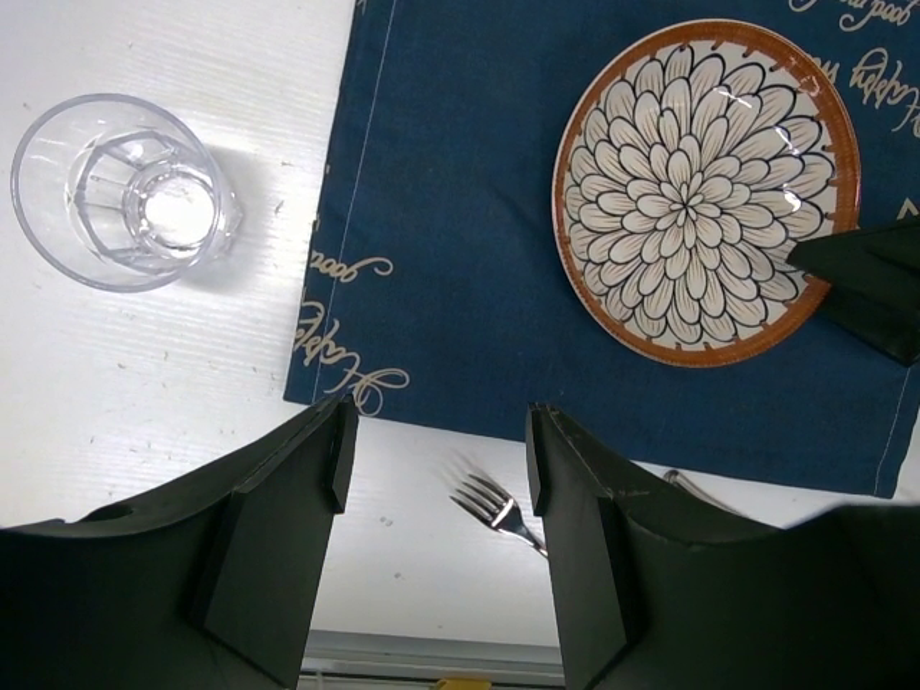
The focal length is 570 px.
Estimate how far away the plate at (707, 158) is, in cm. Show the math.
Actual size ≈ 20.9 cm
Opposite edges: (634, 350), (774, 35)
Size in pixels = √((774 − 634)² + (350 − 35)²) = 345 px
Distance = focal length × actual size / size in pixels = 570 × 20.9 / 345 = 34.5 cm
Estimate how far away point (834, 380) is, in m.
0.418
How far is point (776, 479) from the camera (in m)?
0.422
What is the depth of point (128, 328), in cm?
33.5
